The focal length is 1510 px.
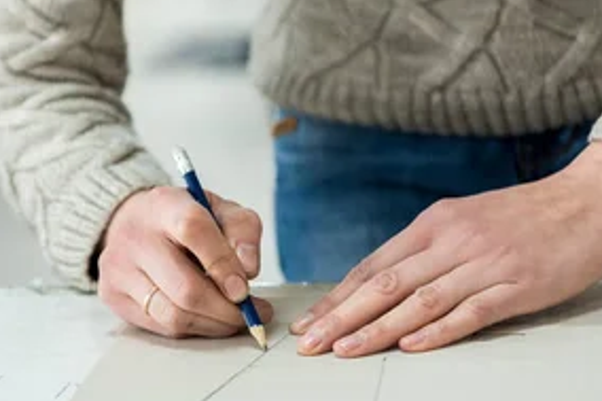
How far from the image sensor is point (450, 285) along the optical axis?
35.2 inches

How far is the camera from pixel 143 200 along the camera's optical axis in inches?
37.9

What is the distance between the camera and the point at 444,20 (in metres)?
1.12

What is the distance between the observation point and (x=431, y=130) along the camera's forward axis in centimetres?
116

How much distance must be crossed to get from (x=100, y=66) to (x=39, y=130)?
0.08 m

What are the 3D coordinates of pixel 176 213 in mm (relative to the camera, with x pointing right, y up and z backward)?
(-75, -8, -916)

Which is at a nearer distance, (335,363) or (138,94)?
(335,363)

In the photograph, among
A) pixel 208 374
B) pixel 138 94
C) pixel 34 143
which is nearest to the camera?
pixel 208 374

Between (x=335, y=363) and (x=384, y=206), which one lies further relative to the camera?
(x=384, y=206)

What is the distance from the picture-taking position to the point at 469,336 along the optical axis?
0.90 metres

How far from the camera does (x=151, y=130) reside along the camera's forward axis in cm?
433

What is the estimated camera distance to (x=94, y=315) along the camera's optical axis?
39.2 inches

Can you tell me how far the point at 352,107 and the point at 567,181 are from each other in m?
0.26

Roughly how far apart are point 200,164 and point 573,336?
2987 mm

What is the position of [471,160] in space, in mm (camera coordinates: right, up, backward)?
(129, 30, -1166)

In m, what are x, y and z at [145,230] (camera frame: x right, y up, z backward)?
(-0.10, -0.02, -0.94)

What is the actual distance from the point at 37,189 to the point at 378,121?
28cm

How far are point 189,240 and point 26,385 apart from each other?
135 mm

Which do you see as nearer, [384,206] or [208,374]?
[208,374]

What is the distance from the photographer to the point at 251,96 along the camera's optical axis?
15.7 feet

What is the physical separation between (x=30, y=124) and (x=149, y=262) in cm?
18

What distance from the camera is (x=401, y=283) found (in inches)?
35.7

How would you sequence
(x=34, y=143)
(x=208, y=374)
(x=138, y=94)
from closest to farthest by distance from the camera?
(x=208, y=374) < (x=34, y=143) < (x=138, y=94)
